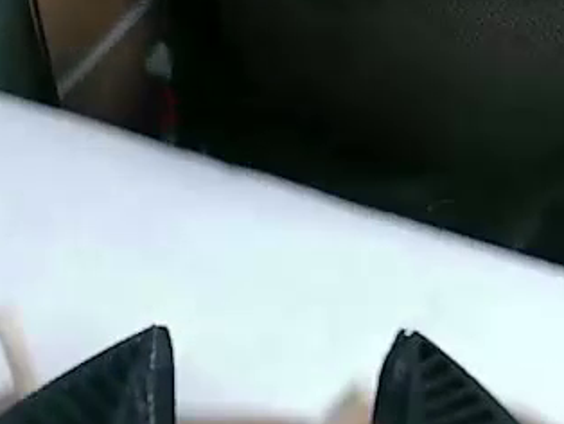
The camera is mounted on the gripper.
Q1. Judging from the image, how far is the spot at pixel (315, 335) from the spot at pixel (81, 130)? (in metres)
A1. 0.201 metres

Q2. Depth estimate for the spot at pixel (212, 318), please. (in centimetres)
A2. 40.8 centimetres

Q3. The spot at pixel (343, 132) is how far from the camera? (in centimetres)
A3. 71.4 centimetres

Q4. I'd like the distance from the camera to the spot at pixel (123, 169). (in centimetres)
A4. 47.6 centimetres

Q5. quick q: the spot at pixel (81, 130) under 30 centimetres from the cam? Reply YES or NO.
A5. NO

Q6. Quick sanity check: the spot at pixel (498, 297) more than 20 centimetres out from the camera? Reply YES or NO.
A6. YES

